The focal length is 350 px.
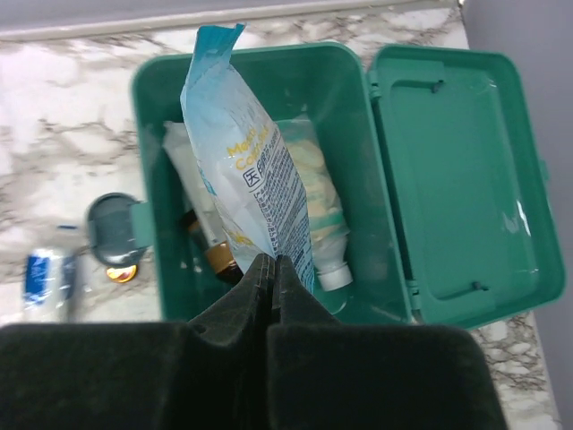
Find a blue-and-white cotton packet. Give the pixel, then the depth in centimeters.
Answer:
[243, 152], 13.5 centimeters

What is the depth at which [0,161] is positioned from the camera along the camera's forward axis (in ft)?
1.064

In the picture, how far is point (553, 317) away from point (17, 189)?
555mm

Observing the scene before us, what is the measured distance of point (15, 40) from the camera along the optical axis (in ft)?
1.112

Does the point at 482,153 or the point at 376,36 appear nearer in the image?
the point at 482,153

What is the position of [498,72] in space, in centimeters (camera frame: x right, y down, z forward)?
(19.0, -13.2, 31.6)

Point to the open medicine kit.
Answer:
[148, 125]

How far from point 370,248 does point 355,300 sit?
0.075m

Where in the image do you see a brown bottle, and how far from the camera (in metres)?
(218,258), 0.298 metres

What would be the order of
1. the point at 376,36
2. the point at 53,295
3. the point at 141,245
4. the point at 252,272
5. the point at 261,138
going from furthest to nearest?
the point at 376,36 > the point at 53,295 > the point at 141,245 > the point at 261,138 > the point at 252,272

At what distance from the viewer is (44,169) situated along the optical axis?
0.328 metres

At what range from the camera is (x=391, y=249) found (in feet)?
0.778

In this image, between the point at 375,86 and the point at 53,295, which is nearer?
the point at 375,86

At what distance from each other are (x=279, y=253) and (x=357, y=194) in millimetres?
151

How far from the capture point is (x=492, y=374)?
0.365m

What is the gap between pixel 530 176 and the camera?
30.8 centimetres

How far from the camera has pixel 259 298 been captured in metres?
0.094

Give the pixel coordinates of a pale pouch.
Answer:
[315, 193]

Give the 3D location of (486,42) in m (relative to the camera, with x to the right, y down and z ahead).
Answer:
(0.233, -0.207, 0.410)

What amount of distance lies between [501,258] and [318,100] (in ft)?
0.702

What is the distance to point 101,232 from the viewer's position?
21.9 centimetres
